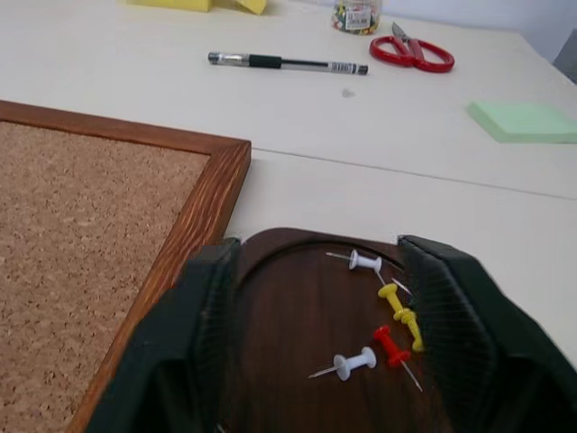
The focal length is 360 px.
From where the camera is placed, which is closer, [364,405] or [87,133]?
[364,405]

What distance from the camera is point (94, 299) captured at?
0.415 ft

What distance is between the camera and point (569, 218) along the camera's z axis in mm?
222

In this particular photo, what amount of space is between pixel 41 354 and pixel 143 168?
0.326 feet

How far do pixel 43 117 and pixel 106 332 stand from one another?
5.92 inches

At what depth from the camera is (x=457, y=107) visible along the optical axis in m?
0.328

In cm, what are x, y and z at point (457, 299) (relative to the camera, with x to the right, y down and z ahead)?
(3.4, 1.6, 6.9)

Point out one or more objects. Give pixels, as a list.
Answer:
- dark brown tray (297, 298)

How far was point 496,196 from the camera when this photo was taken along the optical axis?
0.231 metres

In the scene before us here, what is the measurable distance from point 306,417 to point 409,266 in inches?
2.32

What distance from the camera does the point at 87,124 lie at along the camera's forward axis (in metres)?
0.202

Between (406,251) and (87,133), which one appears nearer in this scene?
(406,251)

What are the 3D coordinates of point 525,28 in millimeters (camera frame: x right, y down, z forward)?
(384, -297, 556)

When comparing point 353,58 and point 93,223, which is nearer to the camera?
point 93,223

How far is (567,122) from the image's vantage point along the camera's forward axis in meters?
0.314

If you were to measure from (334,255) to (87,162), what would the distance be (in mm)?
134

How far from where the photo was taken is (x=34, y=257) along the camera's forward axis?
0.136m

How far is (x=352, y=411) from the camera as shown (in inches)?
4.53
